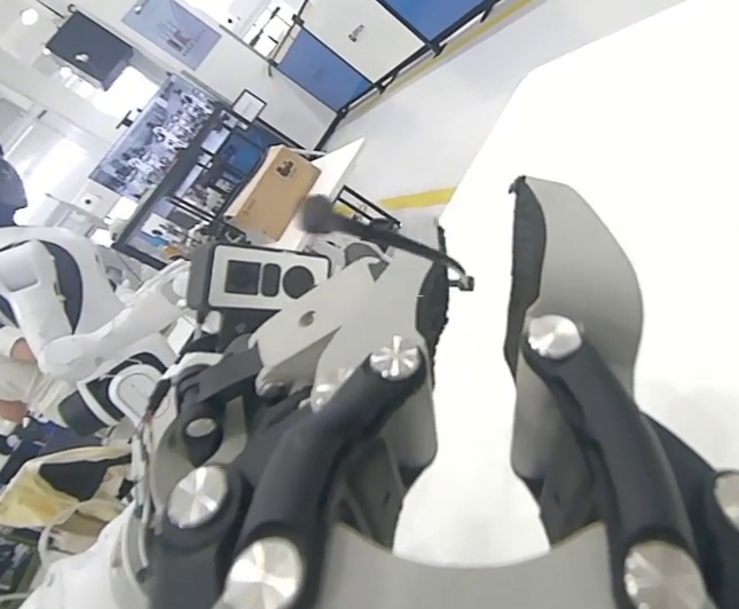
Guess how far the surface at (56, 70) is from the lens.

5065 mm

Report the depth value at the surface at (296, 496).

77 mm

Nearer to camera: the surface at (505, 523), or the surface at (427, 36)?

The surface at (505, 523)

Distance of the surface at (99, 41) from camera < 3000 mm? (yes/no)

No

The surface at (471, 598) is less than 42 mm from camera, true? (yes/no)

No

